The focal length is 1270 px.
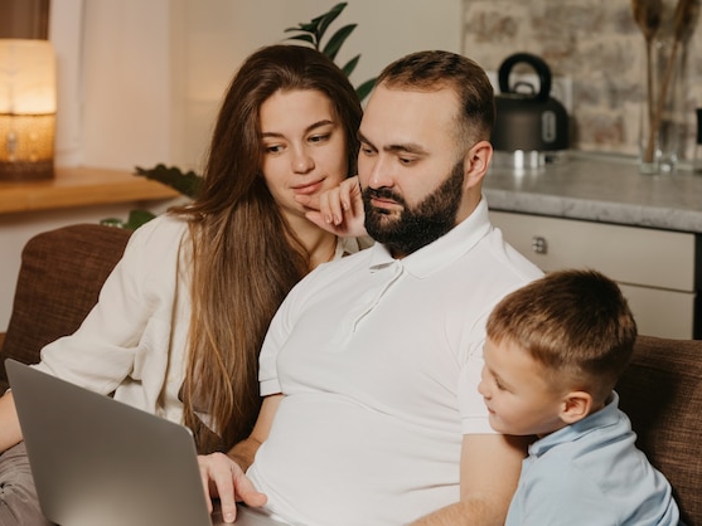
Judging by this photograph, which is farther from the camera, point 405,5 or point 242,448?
point 405,5

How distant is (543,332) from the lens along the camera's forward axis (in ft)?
4.82

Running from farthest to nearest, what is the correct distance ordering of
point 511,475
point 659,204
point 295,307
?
point 659,204 → point 295,307 → point 511,475

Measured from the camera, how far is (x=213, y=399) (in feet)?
7.04

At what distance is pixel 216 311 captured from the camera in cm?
216

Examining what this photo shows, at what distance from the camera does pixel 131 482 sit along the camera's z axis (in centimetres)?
164

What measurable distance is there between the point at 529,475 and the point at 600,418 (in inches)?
4.3

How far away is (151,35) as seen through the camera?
422 cm

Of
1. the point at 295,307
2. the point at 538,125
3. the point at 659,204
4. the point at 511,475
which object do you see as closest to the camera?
the point at 511,475

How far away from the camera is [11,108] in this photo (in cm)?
382

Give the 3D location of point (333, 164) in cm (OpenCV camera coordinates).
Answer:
(-3, -17, 216)

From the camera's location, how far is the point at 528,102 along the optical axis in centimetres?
366

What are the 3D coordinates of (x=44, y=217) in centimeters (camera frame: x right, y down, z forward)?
(-94, -14, 390)

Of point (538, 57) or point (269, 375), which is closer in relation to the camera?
point (269, 375)

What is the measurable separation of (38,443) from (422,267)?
61cm

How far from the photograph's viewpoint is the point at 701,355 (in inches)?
71.5

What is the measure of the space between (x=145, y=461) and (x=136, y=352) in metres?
0.64

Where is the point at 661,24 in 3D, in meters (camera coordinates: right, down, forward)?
(0.88, -0.68, 3.60)

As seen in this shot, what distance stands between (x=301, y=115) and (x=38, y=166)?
76.9 inches

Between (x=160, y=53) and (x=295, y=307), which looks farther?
(x=160, y=53)

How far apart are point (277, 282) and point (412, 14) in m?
1.98

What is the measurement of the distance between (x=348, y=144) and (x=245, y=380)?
443 mm

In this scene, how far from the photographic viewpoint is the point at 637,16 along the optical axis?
3583 mm
